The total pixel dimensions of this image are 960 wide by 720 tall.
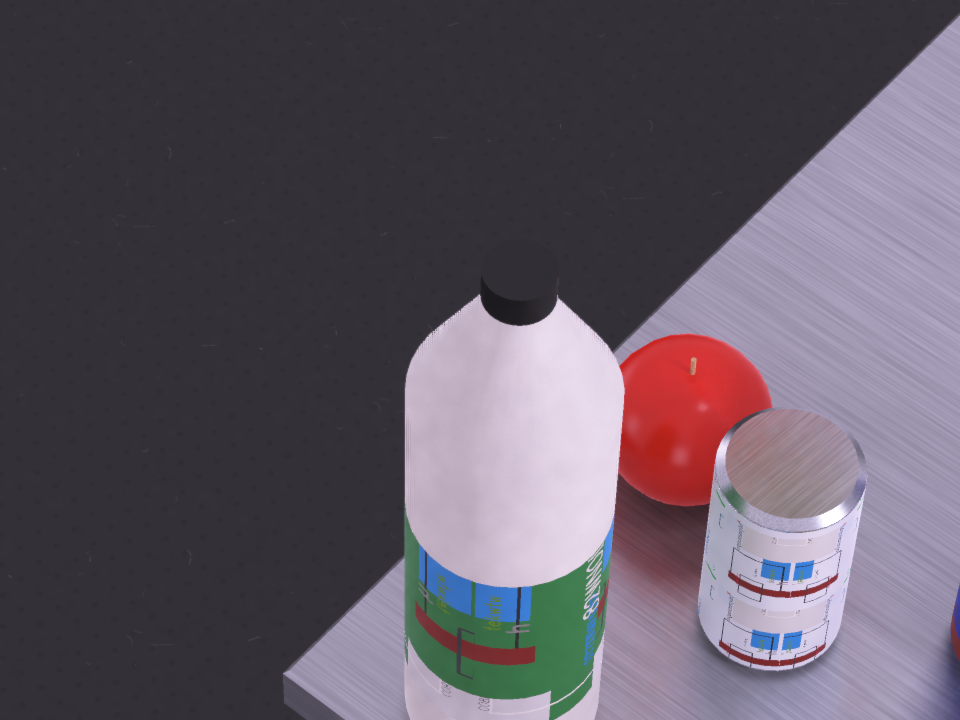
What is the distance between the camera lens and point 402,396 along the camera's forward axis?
9.242 feet

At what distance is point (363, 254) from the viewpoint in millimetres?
2900

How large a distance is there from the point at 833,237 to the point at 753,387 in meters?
0.162

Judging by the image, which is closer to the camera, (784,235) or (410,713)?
(410,713)

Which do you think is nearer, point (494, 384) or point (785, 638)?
point (494, 384)

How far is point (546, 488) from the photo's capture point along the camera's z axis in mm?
1424

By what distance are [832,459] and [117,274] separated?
140.0cm

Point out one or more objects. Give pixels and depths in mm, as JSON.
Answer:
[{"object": "bottle", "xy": [509, 502], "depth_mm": 1429}]

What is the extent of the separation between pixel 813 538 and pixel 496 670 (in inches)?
5.83

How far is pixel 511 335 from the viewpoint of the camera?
4.552ft

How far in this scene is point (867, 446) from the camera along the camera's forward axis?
5.622 ft

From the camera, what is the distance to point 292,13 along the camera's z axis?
3.053m

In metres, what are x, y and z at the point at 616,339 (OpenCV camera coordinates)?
(0.108, -0.016, 2.854)

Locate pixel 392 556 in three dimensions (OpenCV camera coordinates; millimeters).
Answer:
(-66, 149, 2728)

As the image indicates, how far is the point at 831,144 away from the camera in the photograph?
5.985 ft

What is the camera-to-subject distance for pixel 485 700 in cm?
155.2

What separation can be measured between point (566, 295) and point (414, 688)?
51.47 inches

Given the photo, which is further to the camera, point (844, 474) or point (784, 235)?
point (784, 235)
